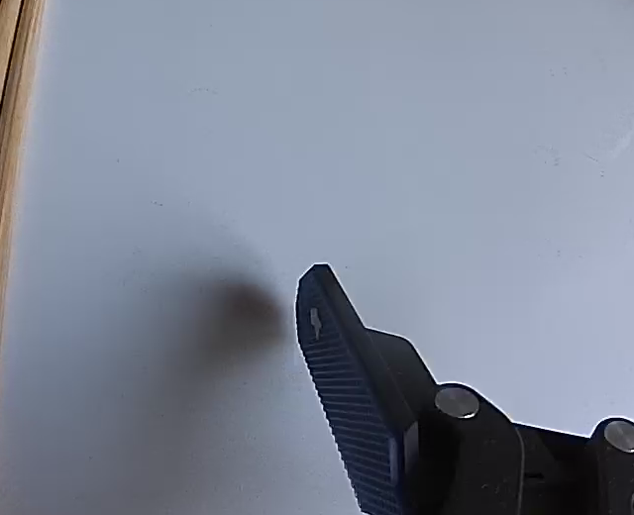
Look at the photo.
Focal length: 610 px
Prompt: Figure out whether point (444,341) or point (101,362) is nearer the camera.
Response: point (101,362)

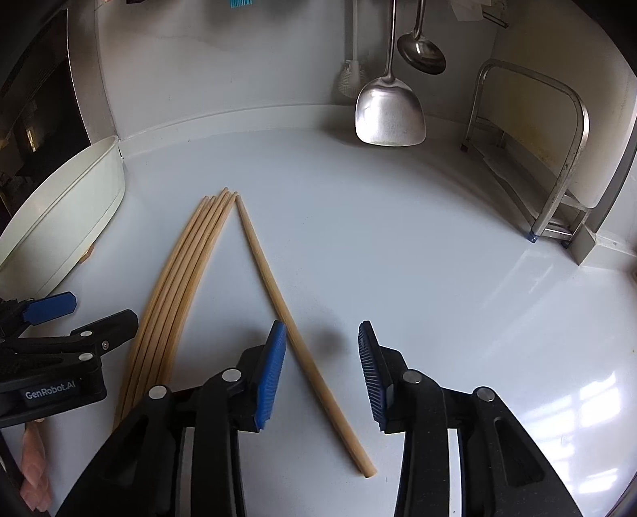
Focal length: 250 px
Prompt: Figure out whether point (254,93) or point (320,230) is nearer the camera.
Response: point (320,230)

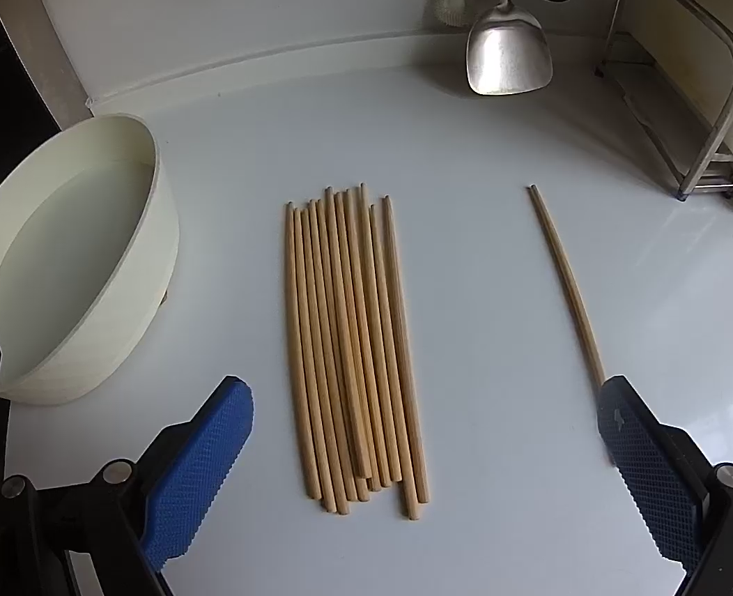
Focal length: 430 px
Prompt: Figure out whether point (296,576) or point (478,269) is nearer the camera.
Response: point (296,576)

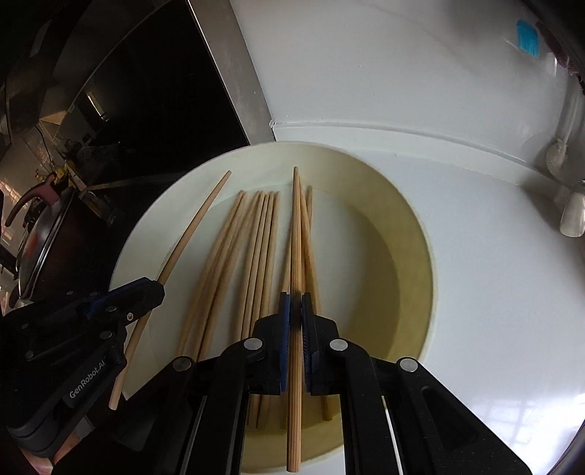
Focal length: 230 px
Prompt: Figure out whether point (384,254) or point (336,198) is nearer the camera.
Response: point (384,254)

